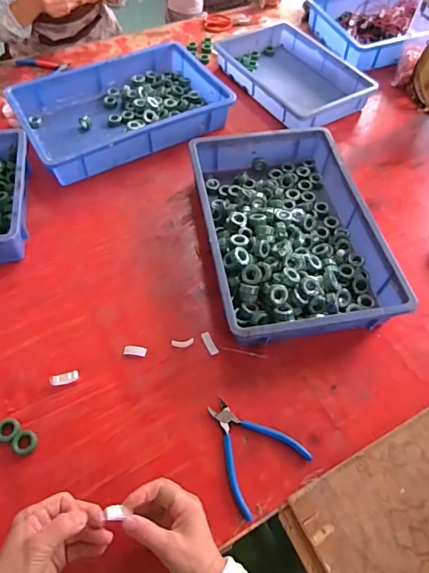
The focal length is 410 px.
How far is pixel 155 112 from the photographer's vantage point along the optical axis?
3.028ft

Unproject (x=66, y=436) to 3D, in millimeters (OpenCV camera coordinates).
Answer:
(-203, 205, 569)

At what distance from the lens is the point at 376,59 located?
1053 mm

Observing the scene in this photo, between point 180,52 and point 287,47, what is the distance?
1.049ft

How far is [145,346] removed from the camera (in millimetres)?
645

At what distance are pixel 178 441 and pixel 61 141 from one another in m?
0.689

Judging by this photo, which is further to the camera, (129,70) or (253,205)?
(129,70)

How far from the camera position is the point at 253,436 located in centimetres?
58.1

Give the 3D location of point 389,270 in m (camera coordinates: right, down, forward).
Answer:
(0.284, -0.026, 0.656)

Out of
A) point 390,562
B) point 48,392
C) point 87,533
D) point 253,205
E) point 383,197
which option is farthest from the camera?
point 383,197

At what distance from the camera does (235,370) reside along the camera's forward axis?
0.624 m

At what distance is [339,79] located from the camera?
1.024 meters

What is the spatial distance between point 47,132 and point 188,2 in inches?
29.02

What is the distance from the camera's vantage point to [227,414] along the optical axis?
585 mm

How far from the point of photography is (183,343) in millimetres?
645

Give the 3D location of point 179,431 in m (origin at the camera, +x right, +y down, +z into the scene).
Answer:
(-0.049, 0.202, 0.577)

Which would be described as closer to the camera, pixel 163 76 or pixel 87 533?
pixel 87 533

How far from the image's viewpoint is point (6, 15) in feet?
3.505

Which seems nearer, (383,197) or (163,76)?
(383,197)

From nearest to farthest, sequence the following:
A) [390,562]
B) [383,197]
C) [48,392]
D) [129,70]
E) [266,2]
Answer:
[390,562]
[48,392]
[383,197]
[129,70]
[266,2]

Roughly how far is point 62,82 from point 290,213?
0.628 m

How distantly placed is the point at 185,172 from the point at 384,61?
26.12 inches

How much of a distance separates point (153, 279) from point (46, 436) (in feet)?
0.947
